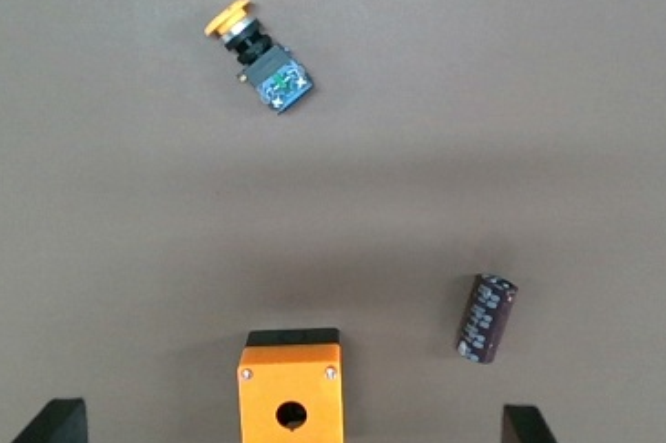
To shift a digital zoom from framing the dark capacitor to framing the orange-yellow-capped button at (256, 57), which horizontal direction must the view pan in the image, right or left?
left

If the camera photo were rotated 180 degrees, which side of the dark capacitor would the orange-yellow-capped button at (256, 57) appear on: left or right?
right

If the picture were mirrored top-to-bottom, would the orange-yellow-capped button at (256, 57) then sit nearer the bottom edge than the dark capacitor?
yes

